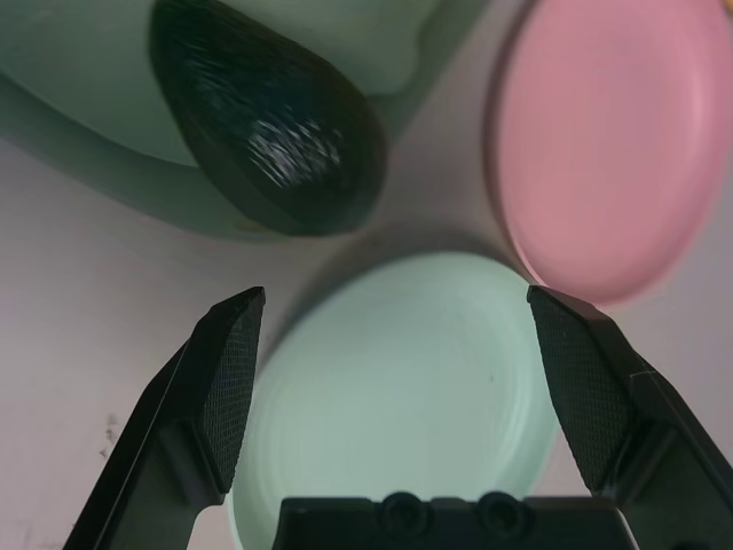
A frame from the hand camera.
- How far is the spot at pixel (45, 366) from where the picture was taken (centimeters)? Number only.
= 17.1
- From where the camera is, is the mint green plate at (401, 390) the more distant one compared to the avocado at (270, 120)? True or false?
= True.
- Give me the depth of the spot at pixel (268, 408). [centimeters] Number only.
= 20.7
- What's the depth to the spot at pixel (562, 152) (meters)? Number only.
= 0.242
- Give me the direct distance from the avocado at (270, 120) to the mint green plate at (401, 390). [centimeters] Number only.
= 15.2
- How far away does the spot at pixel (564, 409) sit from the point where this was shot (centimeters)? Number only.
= 10.5
